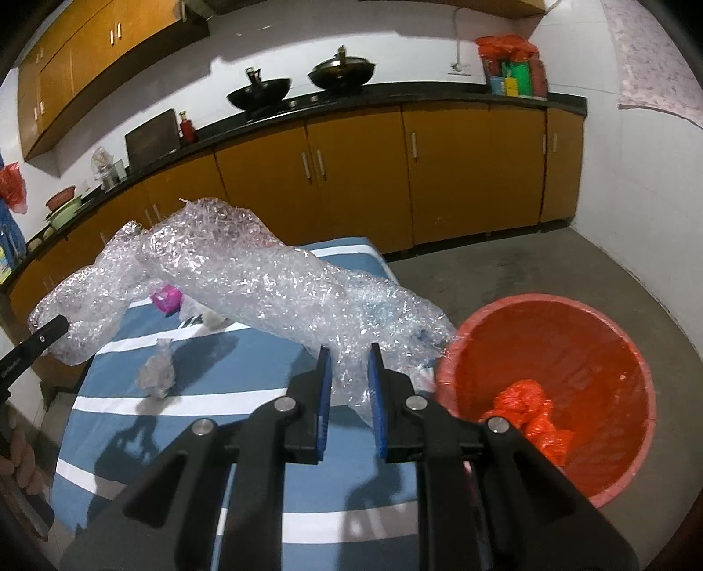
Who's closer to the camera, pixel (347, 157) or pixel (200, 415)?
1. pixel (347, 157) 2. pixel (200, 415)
2. pixel (200, 415)
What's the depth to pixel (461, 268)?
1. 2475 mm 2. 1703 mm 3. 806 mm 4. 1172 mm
4. 1172 mm
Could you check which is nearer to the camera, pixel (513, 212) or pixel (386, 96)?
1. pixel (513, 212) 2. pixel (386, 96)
2. pixel (386, 96)
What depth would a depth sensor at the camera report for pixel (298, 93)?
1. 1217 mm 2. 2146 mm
1. 1217 mm
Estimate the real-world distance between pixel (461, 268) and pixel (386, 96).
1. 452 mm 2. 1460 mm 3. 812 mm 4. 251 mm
3. 812 mm
